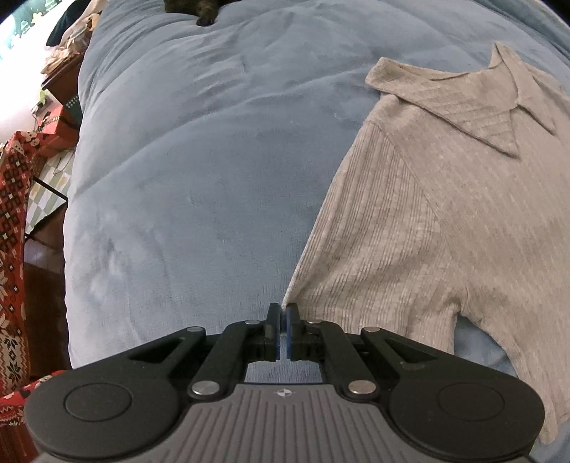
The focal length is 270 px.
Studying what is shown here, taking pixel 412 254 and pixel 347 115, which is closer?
pixel 412 254

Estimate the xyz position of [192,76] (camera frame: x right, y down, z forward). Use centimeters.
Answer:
(-13.4, -24.6, 29.9)

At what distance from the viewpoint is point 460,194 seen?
0.175 meters

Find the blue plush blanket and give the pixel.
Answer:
[185, 177]

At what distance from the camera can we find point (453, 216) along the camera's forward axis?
17.2 centimetres

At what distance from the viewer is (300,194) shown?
0.208 metres

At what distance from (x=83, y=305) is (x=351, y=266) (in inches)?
10.32

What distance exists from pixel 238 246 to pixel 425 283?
0.136 meters

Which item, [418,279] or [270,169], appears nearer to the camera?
[418,279]

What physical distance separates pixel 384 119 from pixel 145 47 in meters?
0.539

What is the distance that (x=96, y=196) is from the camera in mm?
252

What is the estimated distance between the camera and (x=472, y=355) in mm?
149

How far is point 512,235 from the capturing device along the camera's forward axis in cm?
15.3

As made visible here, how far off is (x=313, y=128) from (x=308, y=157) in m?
0.037

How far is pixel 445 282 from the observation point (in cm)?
15.8

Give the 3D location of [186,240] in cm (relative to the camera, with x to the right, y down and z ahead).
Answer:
(-8.1, -0.9, 20.4)

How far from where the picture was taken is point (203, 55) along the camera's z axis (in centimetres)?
32.2

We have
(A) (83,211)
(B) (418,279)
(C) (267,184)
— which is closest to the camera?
(B) (418,279)
